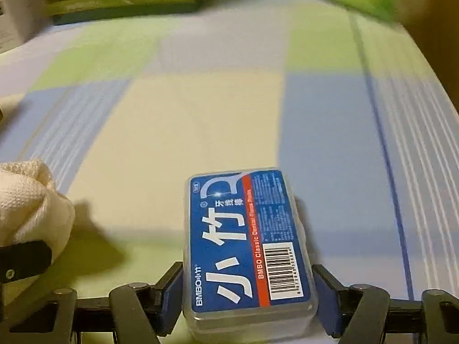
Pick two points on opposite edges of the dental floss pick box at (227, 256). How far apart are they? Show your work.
Actual span ≈ 4.8 cm
Opposite edges: (184, 259), (306, 251)
Span in pixels = √((306 - 184)² + (259 - 251)²) = 122 px
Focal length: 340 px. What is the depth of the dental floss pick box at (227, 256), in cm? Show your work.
Depth = focal length × actual span / span in pixels = 340 × 4.8 / 122 = 13.4 cm
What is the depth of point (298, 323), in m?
0.121
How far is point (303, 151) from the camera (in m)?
0.229
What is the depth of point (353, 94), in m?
0.266
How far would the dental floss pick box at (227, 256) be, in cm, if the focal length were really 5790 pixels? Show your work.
Depth = focal length × actual span / span in pixels = 5790 × 4.8 / 122 = 227.8 cm
